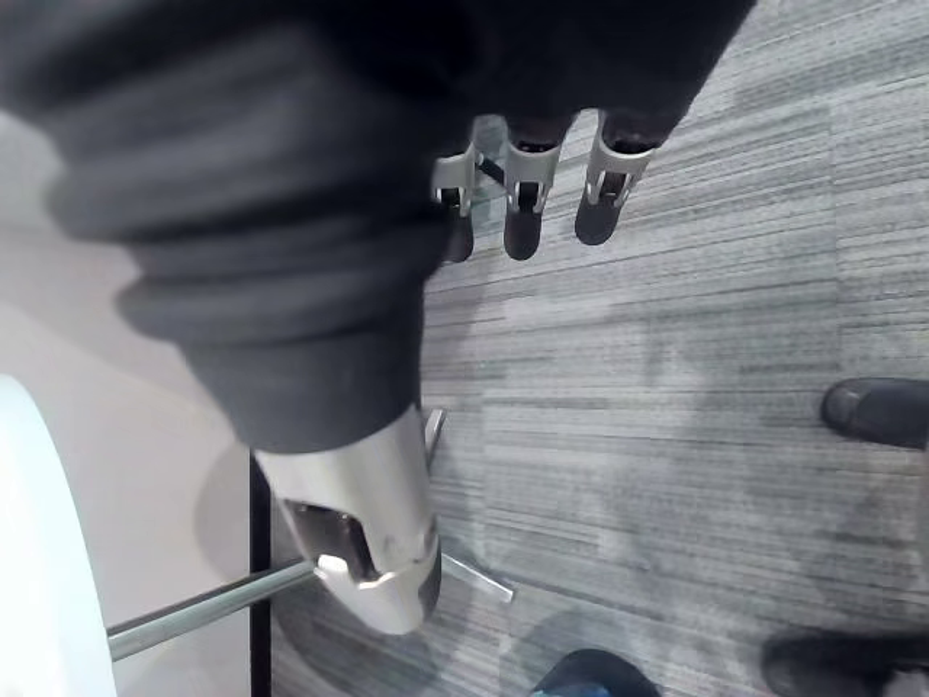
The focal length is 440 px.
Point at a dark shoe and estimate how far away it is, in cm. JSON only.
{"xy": [880, 411], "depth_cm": 43.4}
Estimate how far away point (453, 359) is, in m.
0.76
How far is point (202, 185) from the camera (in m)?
0.05
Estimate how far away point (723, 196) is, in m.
0.55
